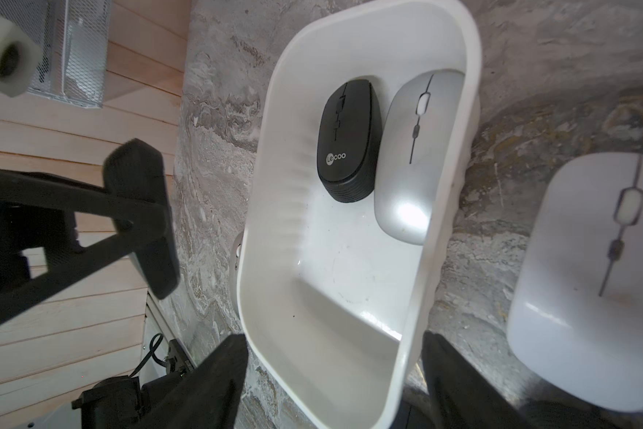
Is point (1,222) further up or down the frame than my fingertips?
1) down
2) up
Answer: 2
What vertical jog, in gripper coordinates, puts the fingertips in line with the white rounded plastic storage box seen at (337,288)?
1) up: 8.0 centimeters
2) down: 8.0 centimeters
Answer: 2
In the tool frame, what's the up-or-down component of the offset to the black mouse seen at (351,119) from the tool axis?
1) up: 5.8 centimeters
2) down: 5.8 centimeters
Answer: 1
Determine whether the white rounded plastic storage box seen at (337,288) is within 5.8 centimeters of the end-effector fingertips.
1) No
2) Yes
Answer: 1
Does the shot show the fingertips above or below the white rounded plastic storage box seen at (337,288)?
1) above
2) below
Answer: 2
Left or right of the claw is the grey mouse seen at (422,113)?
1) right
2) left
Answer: 1
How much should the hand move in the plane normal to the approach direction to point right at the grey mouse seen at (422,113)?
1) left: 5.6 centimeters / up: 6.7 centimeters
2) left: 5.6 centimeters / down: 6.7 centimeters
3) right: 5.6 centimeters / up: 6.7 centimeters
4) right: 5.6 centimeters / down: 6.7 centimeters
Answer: 3
